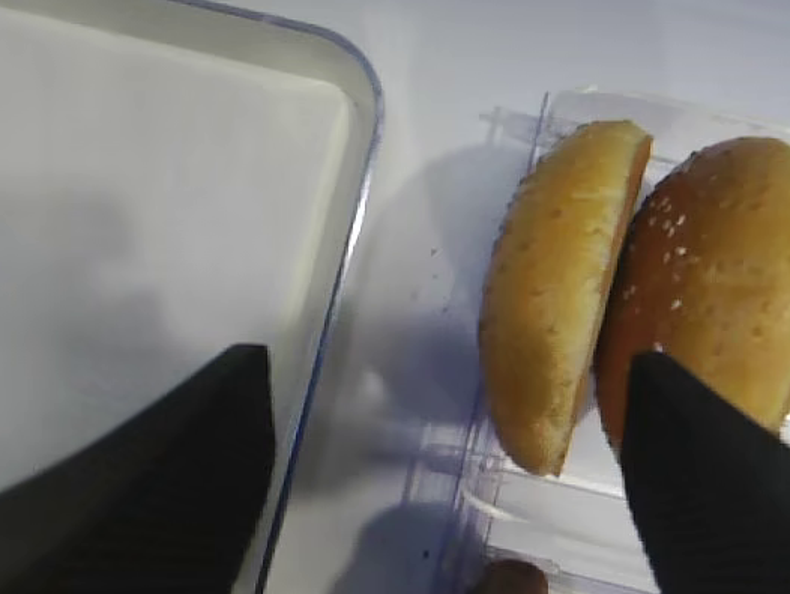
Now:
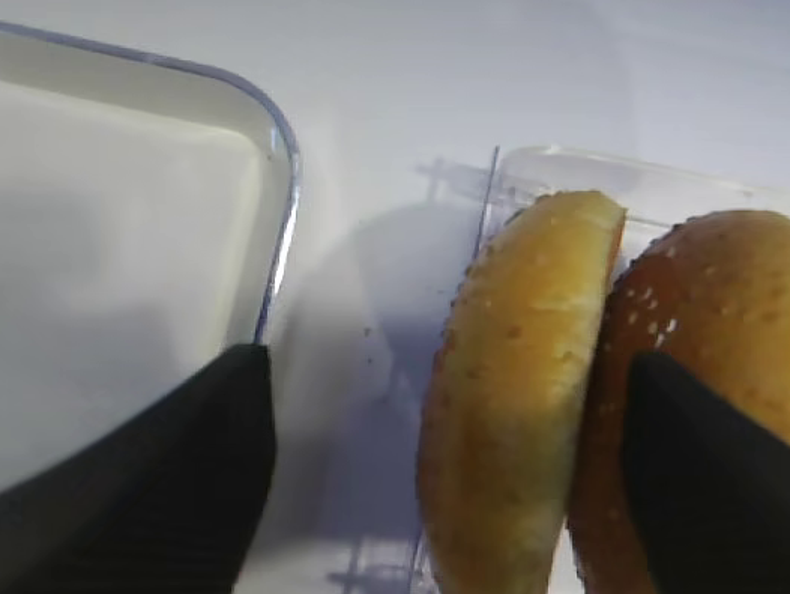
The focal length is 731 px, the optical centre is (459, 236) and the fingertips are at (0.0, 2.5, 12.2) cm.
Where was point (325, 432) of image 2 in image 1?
[398, 337]
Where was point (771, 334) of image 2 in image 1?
[755, 219]
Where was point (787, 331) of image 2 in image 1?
[769, 217]
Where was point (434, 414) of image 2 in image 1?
[493, 281]
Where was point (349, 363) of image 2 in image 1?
[418, 278]
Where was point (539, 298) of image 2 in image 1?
[576, 190]
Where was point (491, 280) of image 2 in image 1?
[538, 182]
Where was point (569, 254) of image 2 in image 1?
[601, 160]
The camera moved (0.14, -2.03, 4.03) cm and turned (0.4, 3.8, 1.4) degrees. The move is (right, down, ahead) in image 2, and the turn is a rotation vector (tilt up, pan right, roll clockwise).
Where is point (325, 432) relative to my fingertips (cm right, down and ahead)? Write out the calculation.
Same point in image 1: (398, 337)
Lens distortion: small
Without the rotation = (398, 337) rotated by (-0.4, -3.8, -1.4) degrees = (351, 345)
Disparity in y = 345 - 432 = -87 px
Pixels from centre = 345 - 236 = 109 px
Depth = (focal length * move down - pixels from centre * move ahead) / disparity = (731 * (-2.03) - 109 * 4.03) / (-87) = (-1483.93 - 439.27) / (-87) = -1923.2 / (-87) = 22.1 cm
Right of the camera = (x - centre x) * depth / focal length = (325 - 459) * 22.1 / 731 = -4.1 cm
Down from the camera = (y - centre y) * depth / focal length = (432 - 236) * 22.1 / 731 = 5.9 cm
From the fingertips = (right, down, depth) - fingertips = (-4.1, 5.9, 22.1) - (0.0, 2.5, 12.2) = (-4.1, 3.4, 9.9) cm
If I closed now, would that point be between the fingertips? no
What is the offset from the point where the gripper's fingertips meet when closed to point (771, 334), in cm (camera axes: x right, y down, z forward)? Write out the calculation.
Same point in image 1: (755, 219)
Lens distortion: small
Without the rotation = (755, 219) rotated by (-0.4, -3.8, -1.4) degrees = (700, 218)
Disparity in y = 218 - 334 = -116 px
Pixels from centre = 218 - 236 = -18 px
Depth = (focal length * move down - pixels from centre * move ahead) / disparity = (731 * (-2.03) - (-18) * 4.03) / (-116) = (-1483.93 - (-72.54)) / (-116) = -1411.39 / (-116) = 12.2 cm
Right of the camera = (x - centre x) * depth / focal length = (771 - 459) * 12.2 / 731 = 5.2 cm
Down from the camera = (y - centre y) * depth / focal length = (334 - 236) * 12.2 / 731 = 1.6 cm
From the fingertips = (right, down, depth) - fingertips = (5.2, 1.6, 12.2) - (0.0, 2.5, 12.2) = (5.2, -0.9, 0.0) cm
If I closed now, would that point be between the fingertips? no
